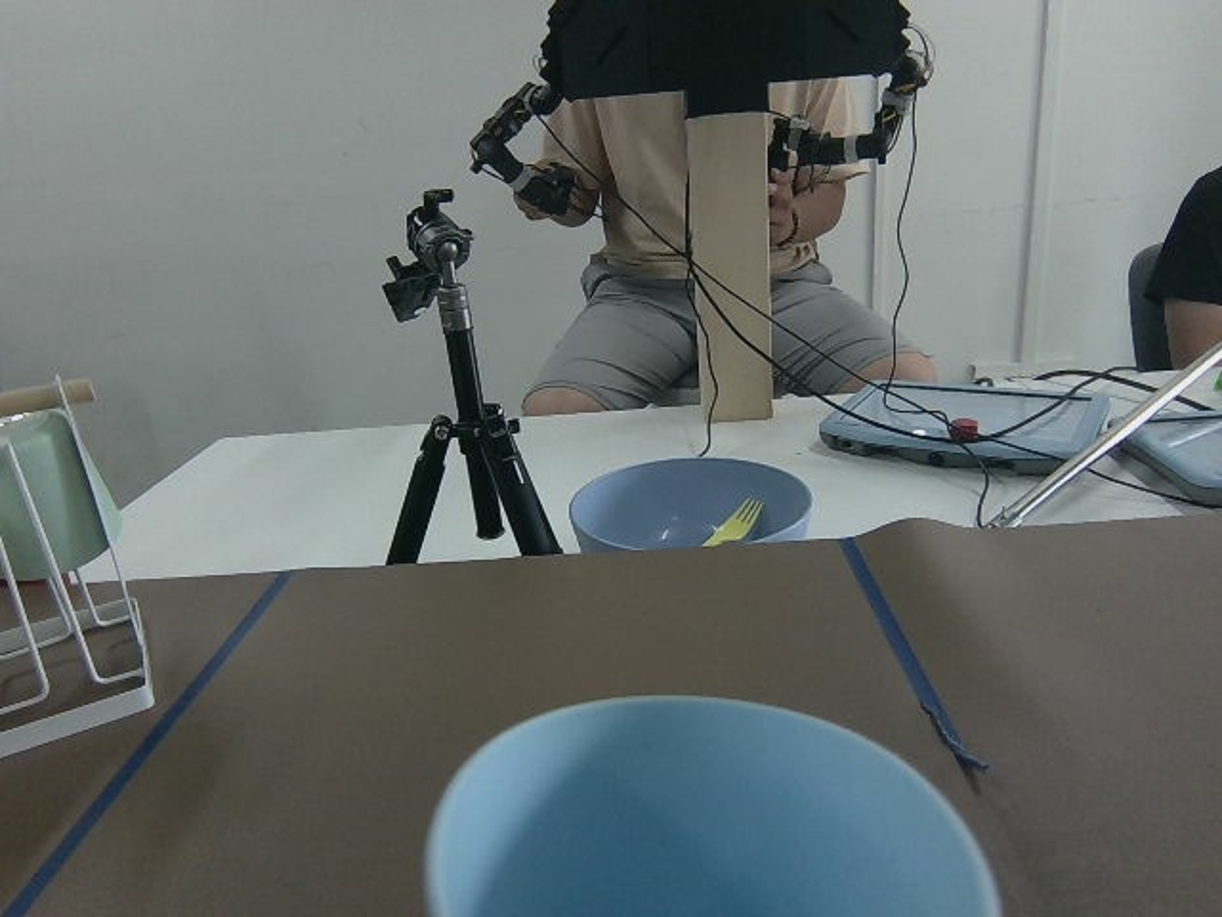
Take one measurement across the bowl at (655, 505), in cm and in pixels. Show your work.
Physical size ≈ 19.7 cm
Edge pixels: (569, 510), (811, 494)
Size in pixels = √((811 − 569)² + (510 − 494)²) = 243 px
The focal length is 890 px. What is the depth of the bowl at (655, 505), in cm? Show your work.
Depth = focal length × physical size / size in pixels = 890 × 19.7 / 243 = 72.2 cm
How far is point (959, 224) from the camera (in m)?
2.426
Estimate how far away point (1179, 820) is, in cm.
35.8
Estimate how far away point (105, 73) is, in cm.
225.1
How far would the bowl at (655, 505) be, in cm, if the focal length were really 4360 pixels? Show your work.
Depth = focal length × physical size / size in pixels = 4360 × 19.7 / 243 = 353.5 cm
